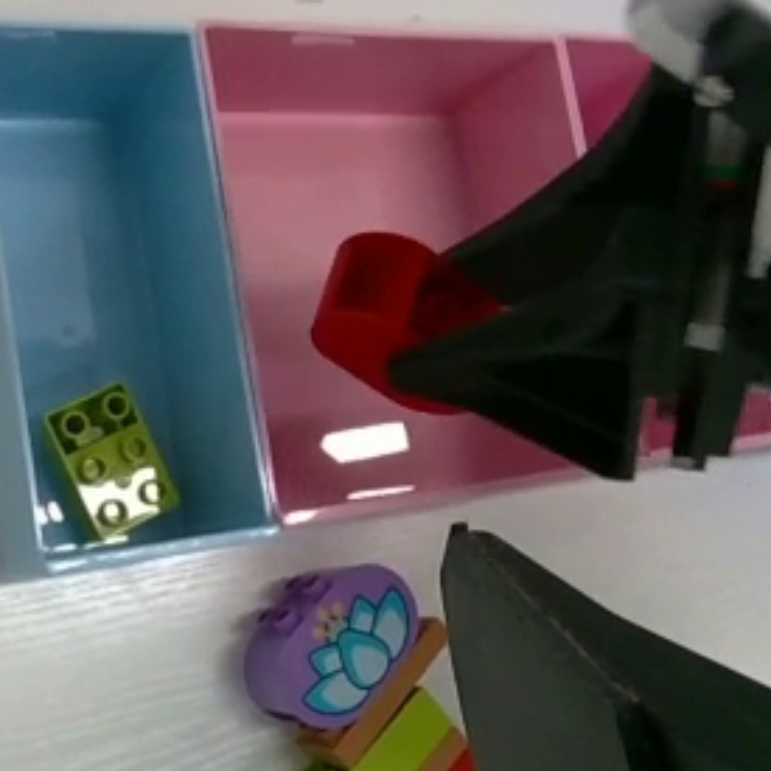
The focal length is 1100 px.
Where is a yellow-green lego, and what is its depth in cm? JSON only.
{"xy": [113, 461], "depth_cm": 37.0}
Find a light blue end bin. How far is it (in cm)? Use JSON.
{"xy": [63, 217], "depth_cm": 39.7}
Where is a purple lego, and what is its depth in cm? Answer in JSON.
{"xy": [329, 643], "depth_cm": 38.0}
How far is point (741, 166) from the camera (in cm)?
24.1
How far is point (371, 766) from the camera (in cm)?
37.8
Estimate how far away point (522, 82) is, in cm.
42.7
